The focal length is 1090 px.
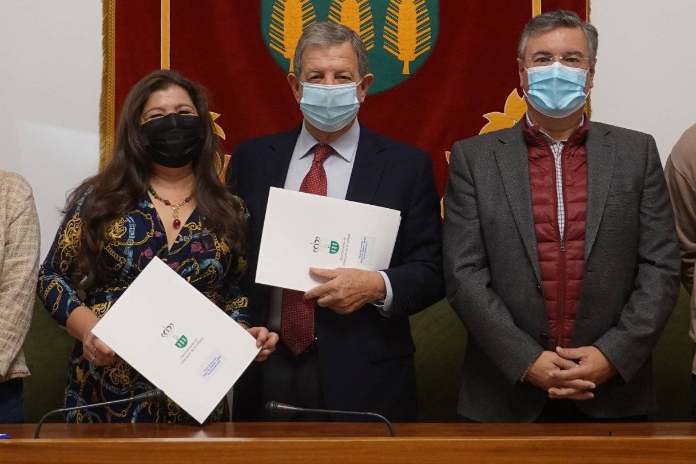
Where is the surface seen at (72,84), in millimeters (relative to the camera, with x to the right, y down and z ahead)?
(-908, -487, 3581)

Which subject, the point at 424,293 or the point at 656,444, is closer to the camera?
the point at 656,444

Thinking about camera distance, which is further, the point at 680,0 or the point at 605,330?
the point at 680,0

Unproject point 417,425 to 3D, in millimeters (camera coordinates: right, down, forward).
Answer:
(138, 385, 2208)

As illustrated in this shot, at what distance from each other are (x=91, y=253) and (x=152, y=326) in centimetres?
40

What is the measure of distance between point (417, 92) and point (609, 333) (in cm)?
138

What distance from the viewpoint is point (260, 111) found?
11.7ft

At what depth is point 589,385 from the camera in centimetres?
239

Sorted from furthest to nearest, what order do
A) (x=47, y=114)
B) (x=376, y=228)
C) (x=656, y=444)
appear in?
1. (x=47, y=114)
2. (x=376, y=228)
3. (x=656, y=444)

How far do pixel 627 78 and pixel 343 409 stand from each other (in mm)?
1863

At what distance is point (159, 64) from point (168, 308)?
161cm

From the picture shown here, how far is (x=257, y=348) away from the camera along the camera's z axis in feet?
7.45

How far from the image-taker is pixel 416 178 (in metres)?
2.64

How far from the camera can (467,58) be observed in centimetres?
358

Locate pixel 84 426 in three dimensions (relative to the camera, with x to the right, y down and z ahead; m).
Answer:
(-0.51, 0.38, 2.15)

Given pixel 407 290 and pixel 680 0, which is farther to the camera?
pixel 680 0

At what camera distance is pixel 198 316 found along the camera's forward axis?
85.0 inches

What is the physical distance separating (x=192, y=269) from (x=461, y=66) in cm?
150

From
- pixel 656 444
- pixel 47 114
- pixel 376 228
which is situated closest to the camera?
pixel 656 444

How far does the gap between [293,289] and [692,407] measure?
107 centimetres

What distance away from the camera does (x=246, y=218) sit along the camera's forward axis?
2565 millimetres

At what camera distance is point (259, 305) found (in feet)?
8.53

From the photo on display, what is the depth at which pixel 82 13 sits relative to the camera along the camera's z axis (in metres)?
3.57
